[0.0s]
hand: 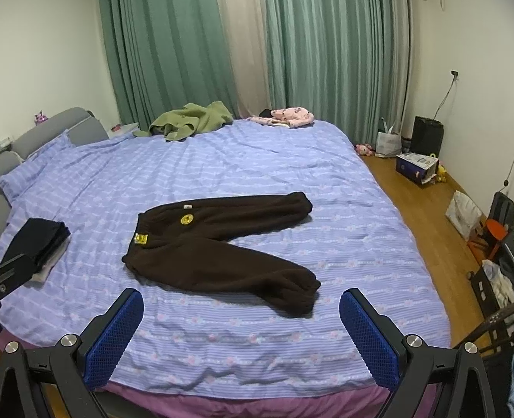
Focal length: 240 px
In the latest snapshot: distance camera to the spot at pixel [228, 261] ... 58.7 cm.
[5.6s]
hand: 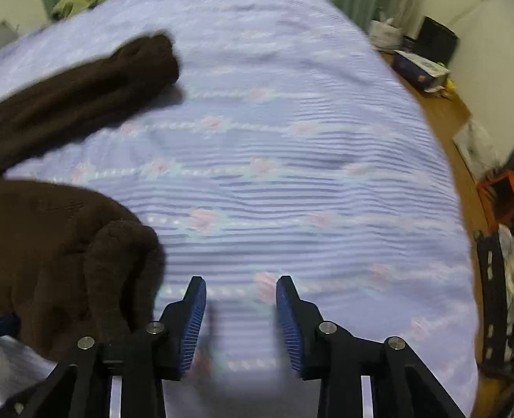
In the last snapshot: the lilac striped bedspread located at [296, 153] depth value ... 21.5 cm.
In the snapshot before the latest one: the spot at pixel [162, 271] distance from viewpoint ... 56.8 cm.
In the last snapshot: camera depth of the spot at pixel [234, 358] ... 13.4 cm.
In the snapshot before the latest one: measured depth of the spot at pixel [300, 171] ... 101.7 cm.
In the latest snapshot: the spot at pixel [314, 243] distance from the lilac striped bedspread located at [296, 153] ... 8.7 cm.
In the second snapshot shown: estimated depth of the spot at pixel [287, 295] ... 9.8 cm.
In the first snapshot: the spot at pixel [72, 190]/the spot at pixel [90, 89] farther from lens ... The spot at pixel [90, 89].
